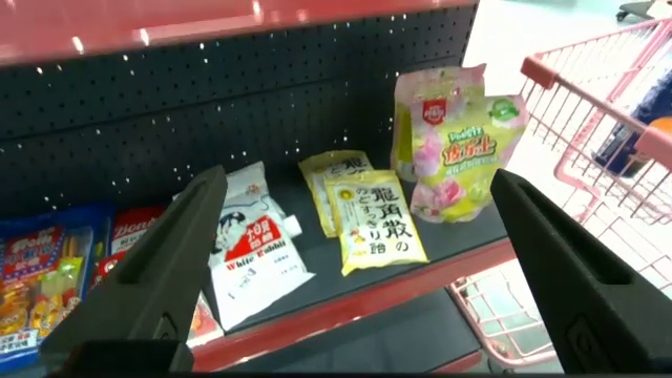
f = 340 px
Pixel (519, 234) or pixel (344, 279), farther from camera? pixel (344, 279)
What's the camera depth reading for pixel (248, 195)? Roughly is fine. about 55 centimetres
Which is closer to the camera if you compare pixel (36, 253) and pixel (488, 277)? pixel (36, 253)
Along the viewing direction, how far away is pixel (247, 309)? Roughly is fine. about 46 centimetres
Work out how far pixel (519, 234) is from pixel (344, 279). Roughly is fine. about 40 centimetres
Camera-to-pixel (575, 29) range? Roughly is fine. about 259 centimetres
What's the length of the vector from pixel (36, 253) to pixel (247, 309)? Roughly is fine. about 31 centimetres
